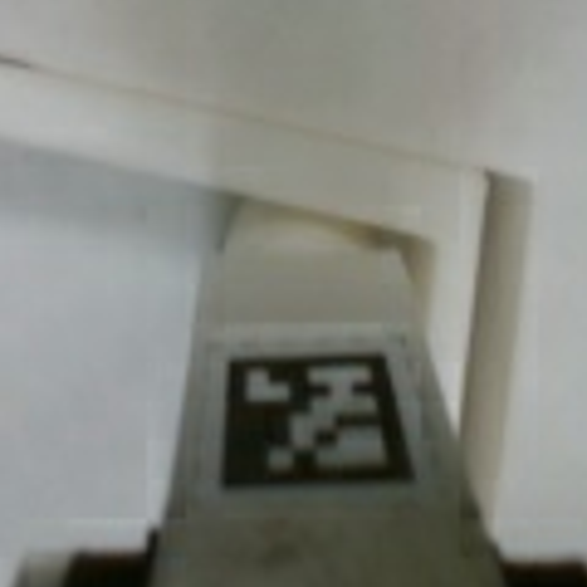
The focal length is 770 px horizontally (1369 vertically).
Question: Which has the larger distance to the camera, the spot at pixel 158,158 or the spot at pixel 46,388? Tell me briefly.
Answer: Looks like the spot at pixel 46,388.

Question: Can you tell how far the spot at pixel 22,442 is from the camera? Tell me briefly.
Answer: 15.5 cm, roughly.

Question: How far off is the leg at 325,393 from whoever took this picture? Tell me briefly.
Answer: 8.6 cm.

Question: Depth reading at the spot at pixel 560,525? Tell me briefly.
Answer: Close to 12.6 cm.

Question: From this vantage point, how far off is the spot at pixel 173,408? Answer in a sentence.
Answer: The spot at pixel 173,408 sits about 15.4 cm away.

Question: Work out how far the spot at pixel 516,163 is from the camera's viewpoint. Answer in a sentence.
Answer: It's roughly 11.6 cm from the lens.

Question: Find the distance between the spot at pixel 46,388 and the leg at 325,393. Answer in a sentence.
Answer: It's about 8.5 cm.

Question: Checking: how far is the spot at pixel 158,158 from the spot at pixel 22,442? Tell me briefly.
Answer: Straight line: 5.8 cm.

